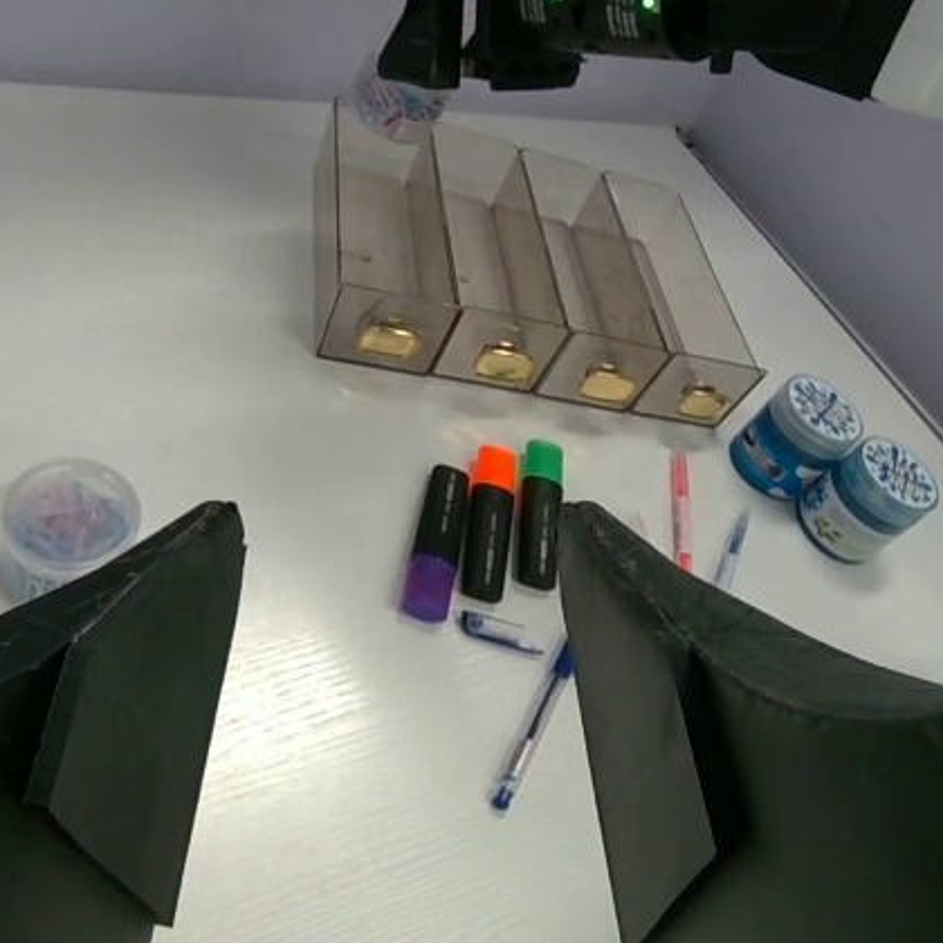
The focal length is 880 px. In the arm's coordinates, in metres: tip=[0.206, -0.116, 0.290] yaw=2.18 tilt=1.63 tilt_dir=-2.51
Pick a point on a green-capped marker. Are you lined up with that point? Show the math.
Green-capped marker: at (542, 492)
Going straight down, the gripper lands at: (182, 915)
Gap right in the image ≈ 0.172 m
Gap up in the image ≈ 0.243 m
Image right, in the arm's axes = (cos(yaw), sin(yaw)) = (cos(2.18), sin(2.18)) = (-0.572, 0.820)
Image up, in the arm's axes = (-sin(yaw), cos(yaw)) = (-0.820, -0.572)
Move = gap right × image right + gap up × image up = 0.172 × (-0.572, 0.820) + 0.243 × (-0.820, -0.572) = (-0.298, 0.002) m
New position = tip + move = (0.206, -0.116) + (-0.298, 0.002) = (-0.092, -0.114) m
Distance to move = √((-0.298)² + 0.002²) = 0.298 m
Lined up (within 0.02 m)? 0.298 ≥ 0.02, so no
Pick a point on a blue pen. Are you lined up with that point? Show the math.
Blue pen: at (517, 766)
Going straight down, the gripper lands at: (182, 915)
Gap right in the image ≈ 0.150 m
Gap up in the image ≈ 0.077 m
Image right, in the arm's axes = (cos(yaw), sin(yaw)) = (cos(2.18), sin(2.18)) = (-0.572, 0.820)
Image up, in the arm's axes = (-sin(yaw), cos(yaw)) = (-0.820, -0.572)
Move = gap right × image right + gap up × image up = 0.150 × (-0.572, 0.820) + 0.077 × (-0.820, -0.572) = (-0.149, 0.079) m
New position = tip + move = (0.206, -0.116) + (-0.149, 0.079) = (0.057, -0.037) m
Distance to move = √((-0.149)² + 0.079²) = 0.169 m
Lined up (within 0.02 m)? 0.169 ≥ 0.02, so no
